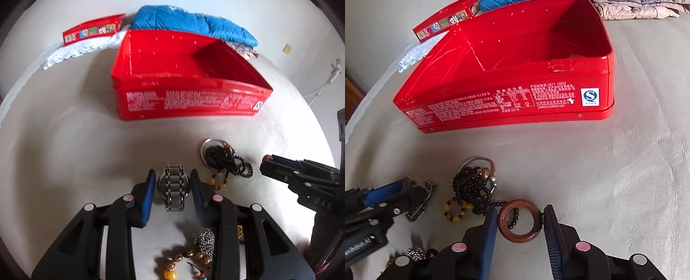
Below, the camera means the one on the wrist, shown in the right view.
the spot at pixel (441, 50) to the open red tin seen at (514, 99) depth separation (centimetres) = 12
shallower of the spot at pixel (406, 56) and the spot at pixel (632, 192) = spot at pixel (632, 192)
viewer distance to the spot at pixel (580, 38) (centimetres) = 26
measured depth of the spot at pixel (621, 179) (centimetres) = 13
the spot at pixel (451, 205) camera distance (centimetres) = 16
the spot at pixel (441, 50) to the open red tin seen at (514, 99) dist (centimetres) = 21
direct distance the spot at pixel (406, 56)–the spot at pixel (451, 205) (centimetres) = 54
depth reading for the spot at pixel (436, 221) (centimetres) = 16
